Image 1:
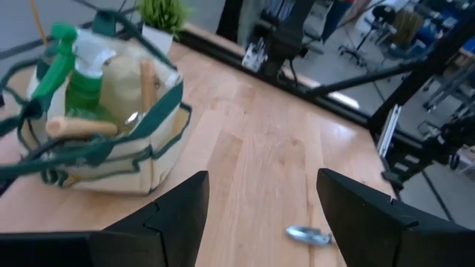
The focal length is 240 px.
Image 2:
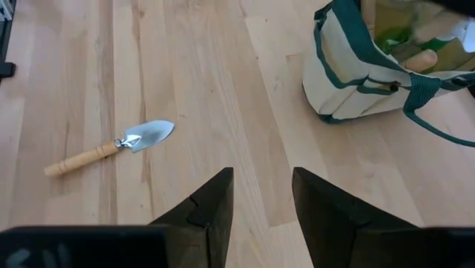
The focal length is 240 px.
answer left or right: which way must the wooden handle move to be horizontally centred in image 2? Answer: right
